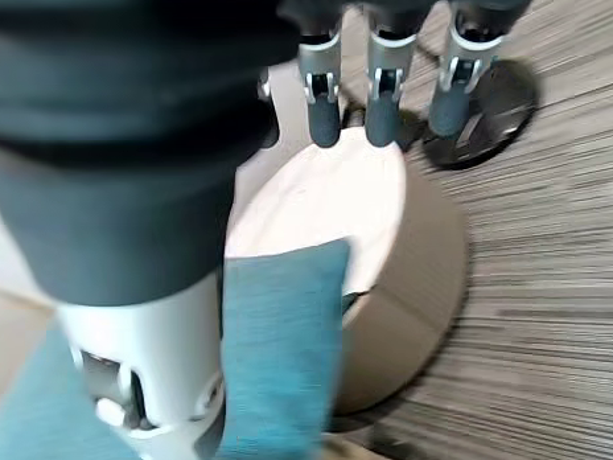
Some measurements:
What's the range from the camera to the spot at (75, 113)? 0.043 m, roughly.
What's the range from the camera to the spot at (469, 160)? 0.917 m, roughly.
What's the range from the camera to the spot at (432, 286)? 0.739 m, roughly.
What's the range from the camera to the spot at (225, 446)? 0.276 m, roughly.
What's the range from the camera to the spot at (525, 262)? 0.731 m, roughly.
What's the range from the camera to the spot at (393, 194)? 0.731 m, roughly.
